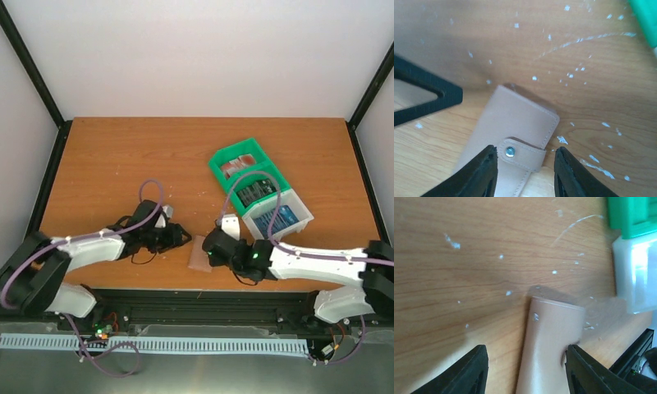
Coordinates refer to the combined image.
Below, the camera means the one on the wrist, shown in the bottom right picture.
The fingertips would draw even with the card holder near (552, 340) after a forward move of 38 millimetres.
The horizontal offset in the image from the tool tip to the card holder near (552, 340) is 23 millimetres right.
